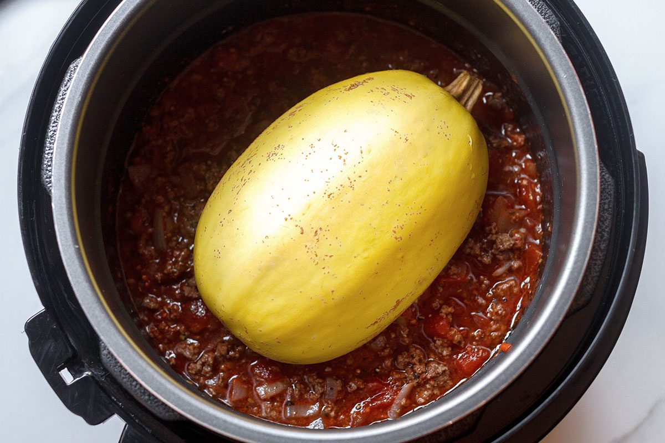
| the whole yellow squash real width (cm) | 11 |
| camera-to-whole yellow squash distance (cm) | 45 |
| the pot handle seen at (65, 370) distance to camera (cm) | 49 |
